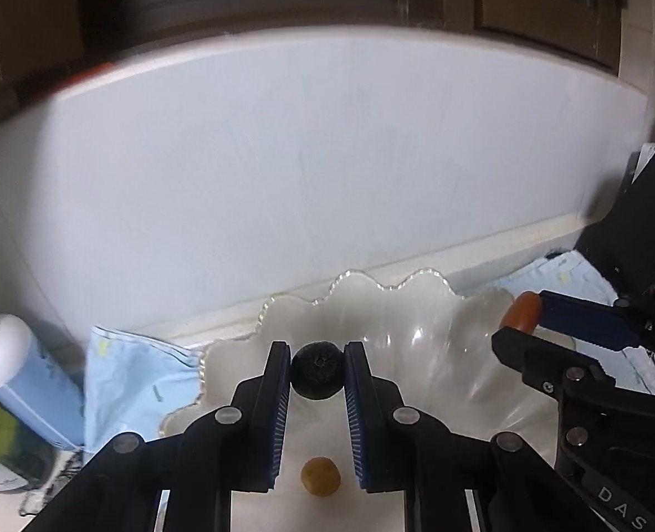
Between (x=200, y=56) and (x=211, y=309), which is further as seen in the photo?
(x=211, y=309)

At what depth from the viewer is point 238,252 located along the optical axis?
0.238m

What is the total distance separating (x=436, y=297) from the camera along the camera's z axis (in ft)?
0.862

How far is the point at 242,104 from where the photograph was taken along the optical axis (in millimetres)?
178

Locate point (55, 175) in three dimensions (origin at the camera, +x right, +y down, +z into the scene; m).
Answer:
(-0.166, -0.055, 0.154)

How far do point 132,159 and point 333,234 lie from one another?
0.153 m

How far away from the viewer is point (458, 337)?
0.255 meters

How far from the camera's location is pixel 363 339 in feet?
0.876

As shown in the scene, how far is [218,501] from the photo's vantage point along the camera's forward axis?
47 mm

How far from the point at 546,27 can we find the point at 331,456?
1.614 feet

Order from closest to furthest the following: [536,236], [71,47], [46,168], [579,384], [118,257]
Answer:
1. [579,384]
2. [71,47]
3. [46,168]
4. [118,257]
5. [536,236]

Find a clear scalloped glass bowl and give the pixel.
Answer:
(375, 279)

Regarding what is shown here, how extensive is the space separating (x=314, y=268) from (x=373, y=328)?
0.067 m

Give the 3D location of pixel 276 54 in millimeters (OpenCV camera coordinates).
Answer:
(-28, -121, 167)

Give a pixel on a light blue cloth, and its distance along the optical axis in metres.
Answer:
[132,376], 0.229 metres

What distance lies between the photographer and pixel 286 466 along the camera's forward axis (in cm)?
20.5

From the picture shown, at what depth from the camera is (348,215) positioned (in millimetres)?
252

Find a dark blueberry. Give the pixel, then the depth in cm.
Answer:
(317, 373), 11.5 cm

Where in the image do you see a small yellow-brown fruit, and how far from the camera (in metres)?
(320, 477), 0.183 metres

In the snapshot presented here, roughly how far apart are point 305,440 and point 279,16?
13.70 inches
